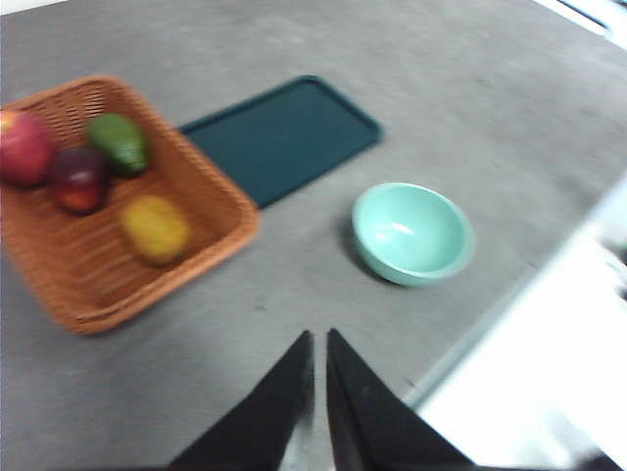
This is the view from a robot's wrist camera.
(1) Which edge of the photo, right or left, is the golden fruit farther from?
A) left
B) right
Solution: B
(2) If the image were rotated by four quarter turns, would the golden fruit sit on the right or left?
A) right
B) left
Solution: B
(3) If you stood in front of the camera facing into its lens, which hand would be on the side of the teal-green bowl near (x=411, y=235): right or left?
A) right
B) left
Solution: B
